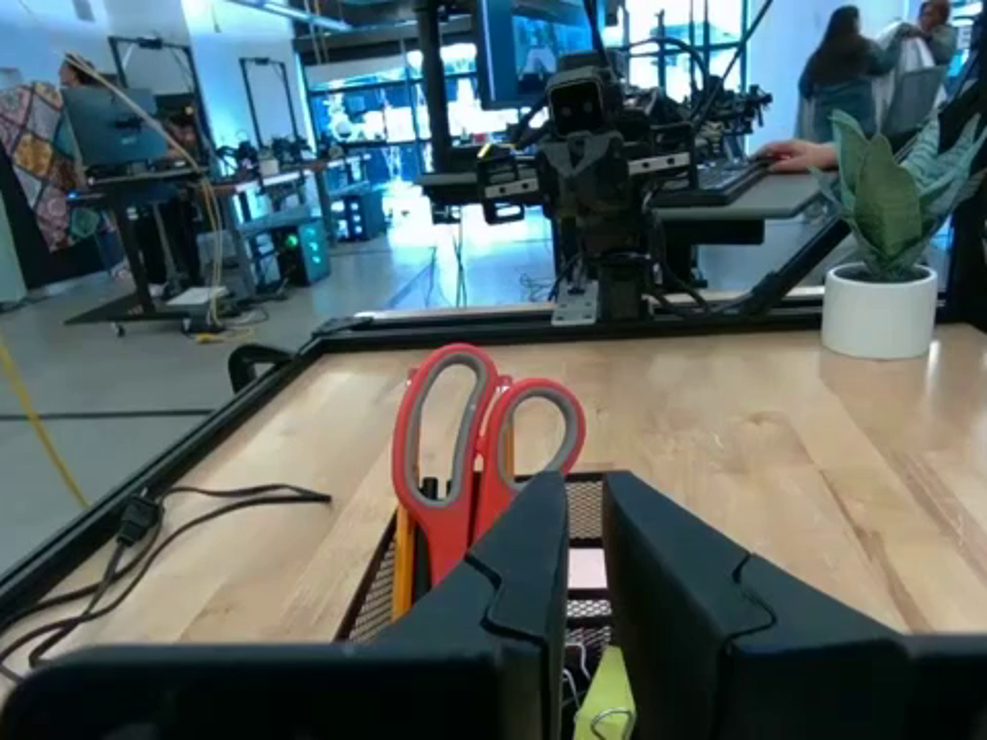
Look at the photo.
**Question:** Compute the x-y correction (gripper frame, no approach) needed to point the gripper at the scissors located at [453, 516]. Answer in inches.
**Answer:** 1.3 in left, then 3.0 in down

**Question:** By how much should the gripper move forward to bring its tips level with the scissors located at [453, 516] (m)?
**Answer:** 0.114 m

